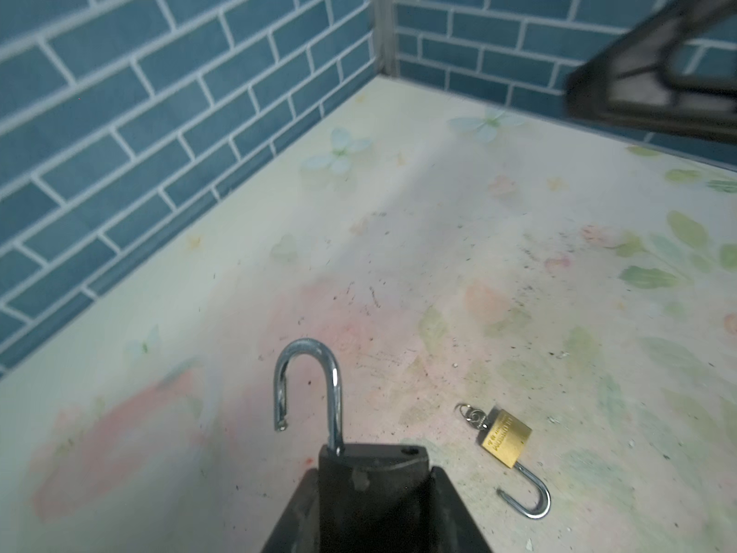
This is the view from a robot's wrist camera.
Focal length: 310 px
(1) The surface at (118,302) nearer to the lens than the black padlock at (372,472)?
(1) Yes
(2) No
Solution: 2
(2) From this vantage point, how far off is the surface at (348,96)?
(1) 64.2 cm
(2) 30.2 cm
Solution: 1
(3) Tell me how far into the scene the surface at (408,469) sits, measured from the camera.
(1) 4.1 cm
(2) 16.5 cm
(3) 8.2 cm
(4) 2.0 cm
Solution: 3
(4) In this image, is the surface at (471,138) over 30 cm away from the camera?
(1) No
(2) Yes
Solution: 2
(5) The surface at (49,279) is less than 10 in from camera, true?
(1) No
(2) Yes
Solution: 1
